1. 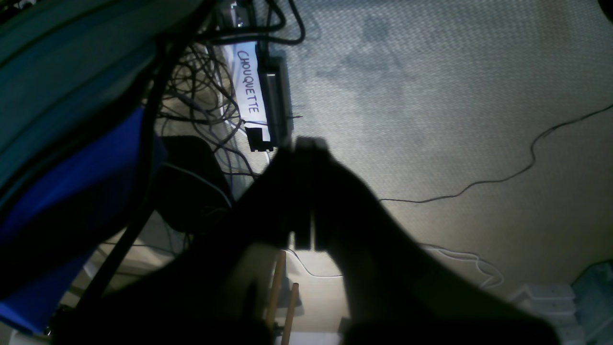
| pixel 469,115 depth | 413 mm |
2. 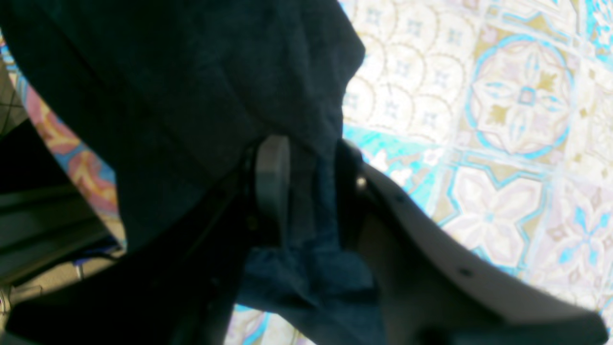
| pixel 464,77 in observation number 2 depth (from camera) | 179 mm |
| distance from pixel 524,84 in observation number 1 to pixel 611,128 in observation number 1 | 180 mm |
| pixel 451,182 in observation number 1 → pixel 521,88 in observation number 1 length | 194 mm |
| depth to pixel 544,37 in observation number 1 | 334 mm |
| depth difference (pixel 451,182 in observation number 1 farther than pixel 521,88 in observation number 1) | 126 mm |
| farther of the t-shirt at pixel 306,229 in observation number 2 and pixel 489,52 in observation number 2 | pixel 489,52 in observation number 2 |
